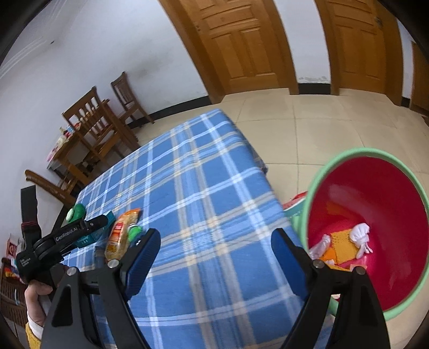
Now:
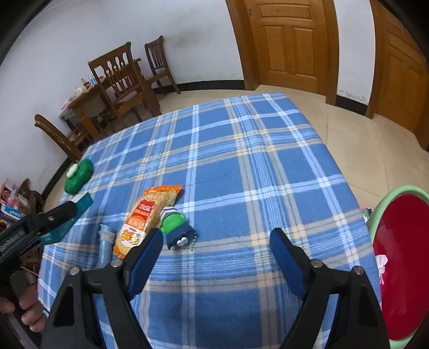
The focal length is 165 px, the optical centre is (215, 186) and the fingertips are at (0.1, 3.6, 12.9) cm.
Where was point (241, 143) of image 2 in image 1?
[178, 166]
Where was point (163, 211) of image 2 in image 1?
[129, 227]
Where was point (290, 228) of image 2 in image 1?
[206, 220]
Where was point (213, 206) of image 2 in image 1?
[159, 216]
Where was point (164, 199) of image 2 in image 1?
[129, 219]
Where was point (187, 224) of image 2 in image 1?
[144, 232]
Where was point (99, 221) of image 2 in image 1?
[95, 246]
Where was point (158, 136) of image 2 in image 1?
[126, 174]
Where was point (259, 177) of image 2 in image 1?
[187, 189]
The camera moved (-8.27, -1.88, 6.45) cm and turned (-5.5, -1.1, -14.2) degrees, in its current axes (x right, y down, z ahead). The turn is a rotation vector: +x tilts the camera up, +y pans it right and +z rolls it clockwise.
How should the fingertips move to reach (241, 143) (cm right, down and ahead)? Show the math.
Same point in image 1: (178, 166)
Lens distortion: small
Corrected for the turn = (178, 166) rotated by (5.5, 1.1, 14.2) degrees = (189, 142)
Shift in x = 189 - 241 = -52 px
Pixels from centre = 189 - 215 = -26 px
Depth = (focal length * move right - pixels from centre * move ahead) / shift = (165 * (-8.27) - (-26) * 6.45) / (-52) = (-1364.55 - (-167.7)) / (-52) = -1196.85 / (-52) = 23.0 cm
Right of the camera ~ 3.9 cm
Down from the camera ~ -6.2 cm
From the fingertips = (right, down, depth) - fingertips = (3.9, -6.2, 23.0) - (0.1, 3.6, 12.9) = (3.8, -9.8, 10.1) cm
Between the fingers? no
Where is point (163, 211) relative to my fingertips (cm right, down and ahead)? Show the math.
Same point in image 1: (129, 227)
Lens distortion: too large to triangulate
Estimated depth ~ 16.0 cm
Right of the camera ~ -5.2 cm
Down from the camera ~ 2.5 cm
From the fingertips = (right, down, depth) - fingertips = (-5.2, 2.5, 16.0) - (0.1, 3.6, 12.9) = (-5.3, -1.1, 3.1) cm
Between the fingers? no
